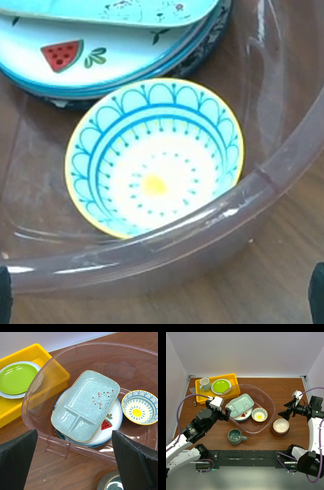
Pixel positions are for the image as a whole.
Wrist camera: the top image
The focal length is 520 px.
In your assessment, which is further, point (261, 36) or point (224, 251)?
point (261, 36)

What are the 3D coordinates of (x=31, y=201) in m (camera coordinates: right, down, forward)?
(-0.104, 0.031, 0.414)

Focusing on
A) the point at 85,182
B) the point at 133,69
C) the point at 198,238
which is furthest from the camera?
the point at 133,69

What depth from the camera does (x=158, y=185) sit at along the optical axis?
0.390m

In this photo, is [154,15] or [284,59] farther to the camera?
[284,59]

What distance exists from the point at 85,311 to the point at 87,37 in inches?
8.29

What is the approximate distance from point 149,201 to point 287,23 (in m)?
0.193

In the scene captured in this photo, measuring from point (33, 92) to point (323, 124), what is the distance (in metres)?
0.254

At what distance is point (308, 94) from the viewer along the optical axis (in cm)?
40.1

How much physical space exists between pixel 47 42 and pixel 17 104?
0.064 meters

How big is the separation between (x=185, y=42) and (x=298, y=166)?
18.9 centimetres

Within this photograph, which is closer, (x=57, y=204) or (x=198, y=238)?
(x=198, y=238)

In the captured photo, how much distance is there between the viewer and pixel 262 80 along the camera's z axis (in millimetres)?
427

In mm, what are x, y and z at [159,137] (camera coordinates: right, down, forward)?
(-2, -18, 401)

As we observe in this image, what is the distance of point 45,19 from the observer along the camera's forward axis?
0.409m

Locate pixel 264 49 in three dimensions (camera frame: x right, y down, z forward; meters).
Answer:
(0.085, -0.091, 0.441)

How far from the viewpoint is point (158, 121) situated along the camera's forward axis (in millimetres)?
396

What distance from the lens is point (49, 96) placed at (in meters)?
0.409

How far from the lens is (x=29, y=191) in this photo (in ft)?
1.370

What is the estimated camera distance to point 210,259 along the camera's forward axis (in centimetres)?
36.5

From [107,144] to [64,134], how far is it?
0.063m

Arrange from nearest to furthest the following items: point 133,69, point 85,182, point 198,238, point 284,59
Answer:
point 198,238
point 85,182
point 133,69
point 284,59

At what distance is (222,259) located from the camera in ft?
1.205
